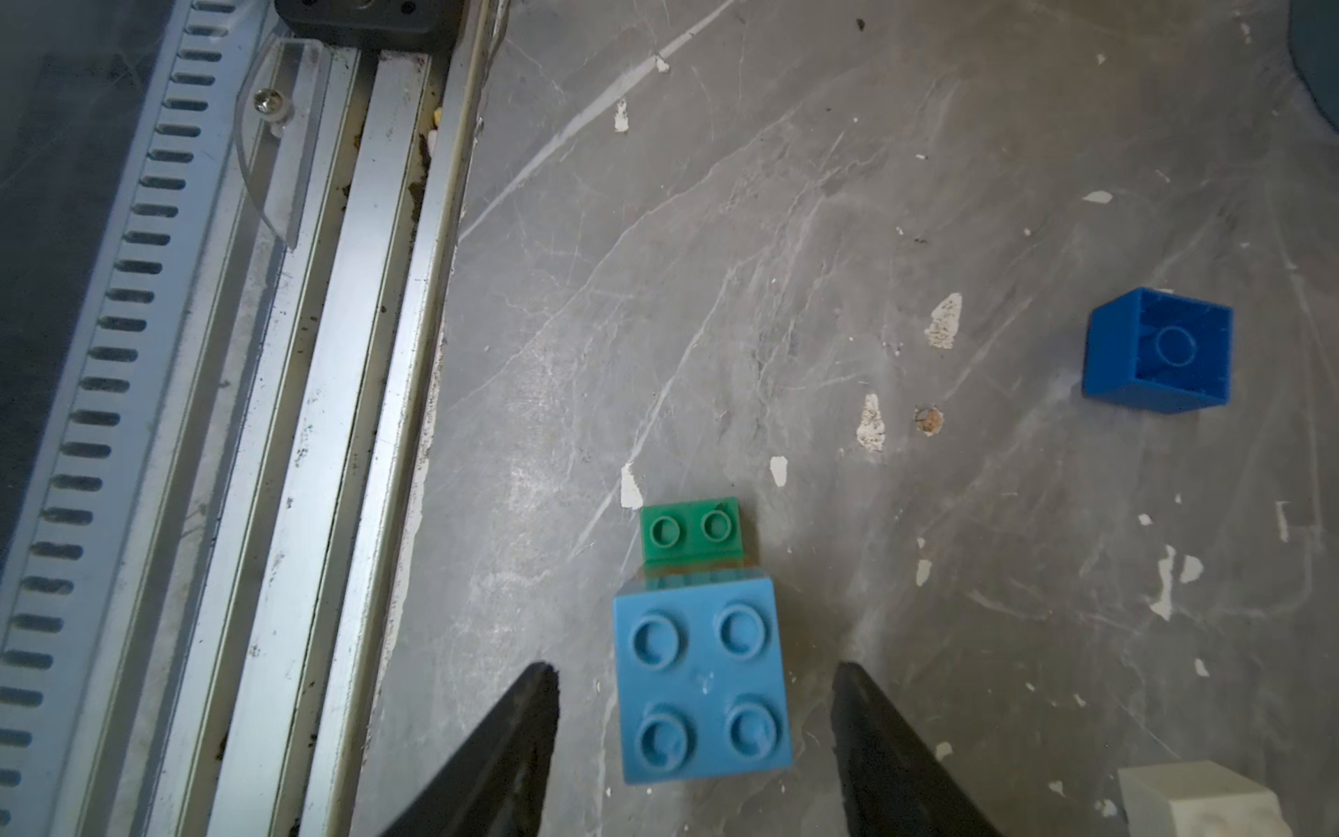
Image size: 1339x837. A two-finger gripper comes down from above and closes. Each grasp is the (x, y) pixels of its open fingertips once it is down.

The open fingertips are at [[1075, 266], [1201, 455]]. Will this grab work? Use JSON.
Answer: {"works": true}

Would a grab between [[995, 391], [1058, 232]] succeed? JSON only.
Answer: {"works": false, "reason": "misses"}

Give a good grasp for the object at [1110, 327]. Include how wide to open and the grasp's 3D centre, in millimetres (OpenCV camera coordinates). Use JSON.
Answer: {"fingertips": [[1050, 288], [1216, 435]], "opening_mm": 75, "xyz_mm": [164, -21, 173]}

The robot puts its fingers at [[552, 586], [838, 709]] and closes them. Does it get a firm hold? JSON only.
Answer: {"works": true}

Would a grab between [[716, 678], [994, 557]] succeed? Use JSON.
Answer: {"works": false, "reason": "finger_hits_object"}

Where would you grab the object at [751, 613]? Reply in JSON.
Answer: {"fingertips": [[585, 648], [805, 628]]}

